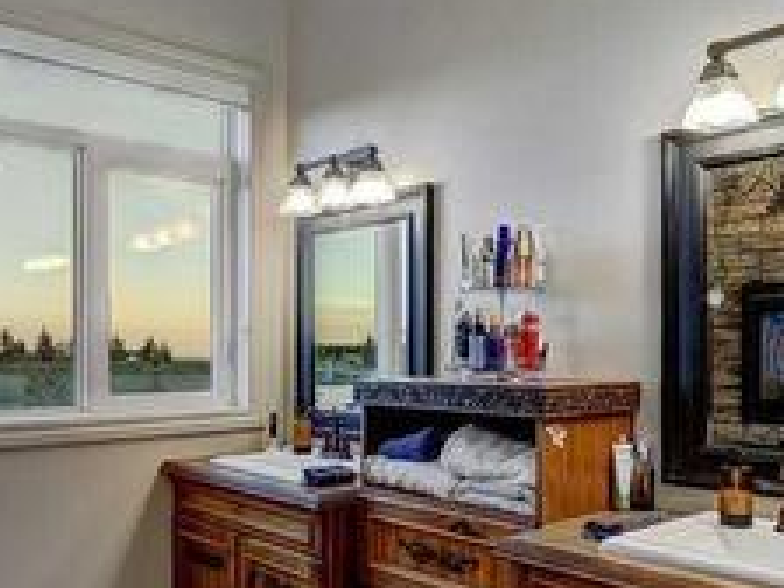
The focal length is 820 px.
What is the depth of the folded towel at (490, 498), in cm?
205.1
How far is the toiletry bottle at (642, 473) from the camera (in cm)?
208.2
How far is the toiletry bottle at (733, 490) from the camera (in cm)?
182.3
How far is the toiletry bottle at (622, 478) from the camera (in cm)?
209.0
